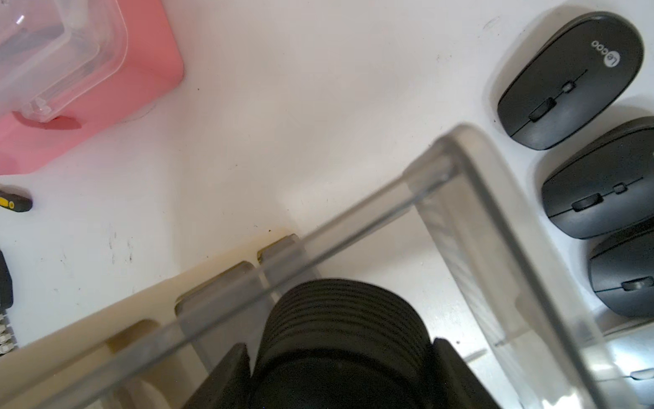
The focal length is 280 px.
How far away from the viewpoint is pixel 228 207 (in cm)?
28.3

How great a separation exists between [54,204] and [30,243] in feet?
0.196

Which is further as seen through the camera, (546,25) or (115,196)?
(115,196)

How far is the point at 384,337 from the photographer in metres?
0.077

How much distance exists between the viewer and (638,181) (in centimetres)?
18.3

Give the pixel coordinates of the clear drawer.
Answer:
(469, 214)

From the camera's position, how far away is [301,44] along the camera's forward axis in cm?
25.4

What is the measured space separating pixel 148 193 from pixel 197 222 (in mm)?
64

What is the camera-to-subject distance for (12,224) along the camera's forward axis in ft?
1.144

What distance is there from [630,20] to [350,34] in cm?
20.5

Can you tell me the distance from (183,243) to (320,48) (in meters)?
0.227

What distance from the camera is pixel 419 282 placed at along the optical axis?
0.248 m

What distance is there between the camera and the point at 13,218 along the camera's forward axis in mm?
348

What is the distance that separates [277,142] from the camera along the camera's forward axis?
0.266 meters

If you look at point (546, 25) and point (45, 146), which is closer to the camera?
point (546, 25)

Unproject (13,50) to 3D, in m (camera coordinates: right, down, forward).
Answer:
(-0.207, -0.095, 0.188)

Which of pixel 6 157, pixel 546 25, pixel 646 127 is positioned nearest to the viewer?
pixel 646 127

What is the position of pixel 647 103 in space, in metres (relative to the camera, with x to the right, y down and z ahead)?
(0.233, -0.069, 0.199)

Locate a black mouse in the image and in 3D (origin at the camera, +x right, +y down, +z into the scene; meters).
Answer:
[344, 367], at (0.004, 0.038, 0.071)
